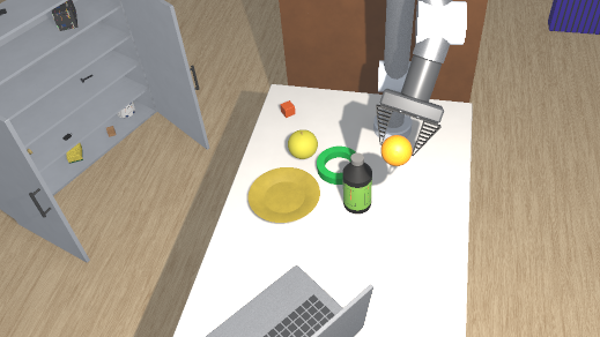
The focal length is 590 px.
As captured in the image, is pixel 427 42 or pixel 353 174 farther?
pixel 353 174

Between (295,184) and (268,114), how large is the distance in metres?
0.284

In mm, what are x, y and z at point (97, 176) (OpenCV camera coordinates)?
(-822, 29, 2467)

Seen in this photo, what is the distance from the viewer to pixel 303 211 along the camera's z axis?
4.801ft

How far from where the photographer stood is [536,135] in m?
2.448

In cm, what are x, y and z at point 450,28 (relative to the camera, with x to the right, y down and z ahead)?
(27.1, -25.4, 105.3)

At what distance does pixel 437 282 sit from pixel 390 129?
46.0cm

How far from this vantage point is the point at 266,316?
1283 millimetres

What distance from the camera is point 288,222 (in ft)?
4.727

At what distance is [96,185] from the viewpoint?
243.4 cm

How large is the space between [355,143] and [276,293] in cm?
50.2

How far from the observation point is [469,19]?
67.89 inches

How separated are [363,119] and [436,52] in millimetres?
621

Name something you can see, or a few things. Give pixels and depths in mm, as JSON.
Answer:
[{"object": "bottle", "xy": [357, 185], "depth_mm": 1381}, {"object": "plate", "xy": [283, 194], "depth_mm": 1516}]

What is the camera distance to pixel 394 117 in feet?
5.165

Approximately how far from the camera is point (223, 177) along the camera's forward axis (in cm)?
241.5
